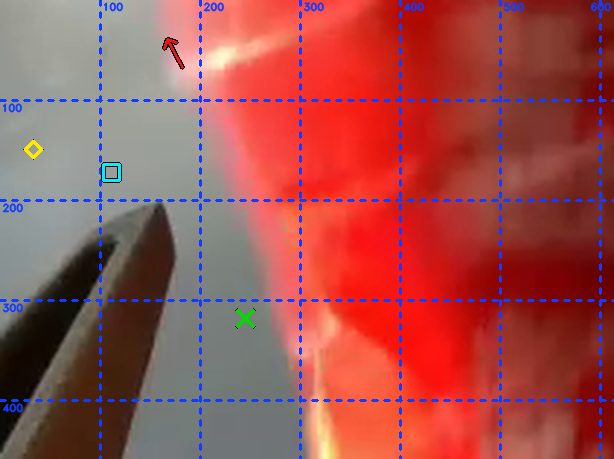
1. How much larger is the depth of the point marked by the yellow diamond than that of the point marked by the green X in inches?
Around 2.2 inches.
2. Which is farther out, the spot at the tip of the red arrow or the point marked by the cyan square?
The spot at the tip of the red arrow.
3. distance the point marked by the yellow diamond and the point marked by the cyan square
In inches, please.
Around 1.1 inches.
